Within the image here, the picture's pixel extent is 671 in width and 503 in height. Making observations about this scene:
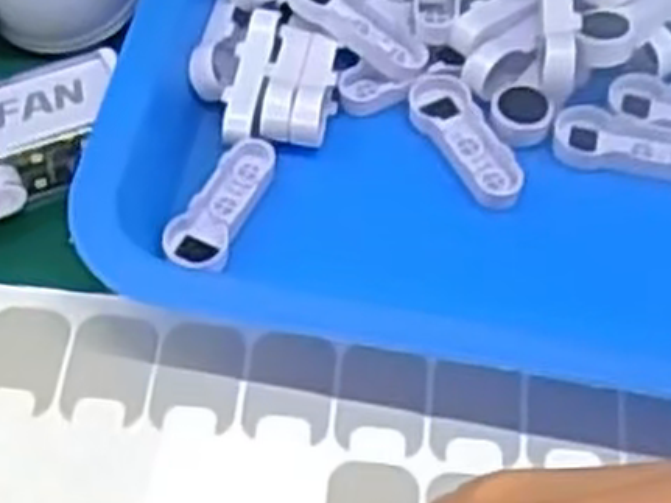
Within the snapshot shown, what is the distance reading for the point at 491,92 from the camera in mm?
392

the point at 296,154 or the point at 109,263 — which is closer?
the point at 109,263

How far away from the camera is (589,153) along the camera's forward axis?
384 millimetres

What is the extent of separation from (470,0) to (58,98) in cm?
13.5

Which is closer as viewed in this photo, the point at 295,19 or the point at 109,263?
the point at 109,263

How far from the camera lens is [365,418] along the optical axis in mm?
344

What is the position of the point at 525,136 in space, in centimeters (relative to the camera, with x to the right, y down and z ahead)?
(5.8, -3.6, 38.3)

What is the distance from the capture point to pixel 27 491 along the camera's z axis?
0.331m

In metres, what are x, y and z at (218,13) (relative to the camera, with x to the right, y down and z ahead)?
(-0.038, -0.078, 0.396)

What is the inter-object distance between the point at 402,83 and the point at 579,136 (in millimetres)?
57

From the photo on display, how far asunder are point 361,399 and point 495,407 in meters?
0.037

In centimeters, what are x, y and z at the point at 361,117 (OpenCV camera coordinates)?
(0.8, -4.3, 39.4)

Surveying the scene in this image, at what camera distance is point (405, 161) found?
0.388 m

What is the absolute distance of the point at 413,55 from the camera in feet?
1.282

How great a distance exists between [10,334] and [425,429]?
0.408ft

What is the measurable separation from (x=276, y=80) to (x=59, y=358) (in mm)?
110

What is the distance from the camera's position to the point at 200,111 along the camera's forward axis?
1.278ft

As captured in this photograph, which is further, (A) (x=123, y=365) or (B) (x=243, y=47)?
(B) (x=243, y=47)

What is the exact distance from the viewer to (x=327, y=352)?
35.4 cm

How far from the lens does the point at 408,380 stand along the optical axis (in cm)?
35.0

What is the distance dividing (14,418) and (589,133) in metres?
0.196
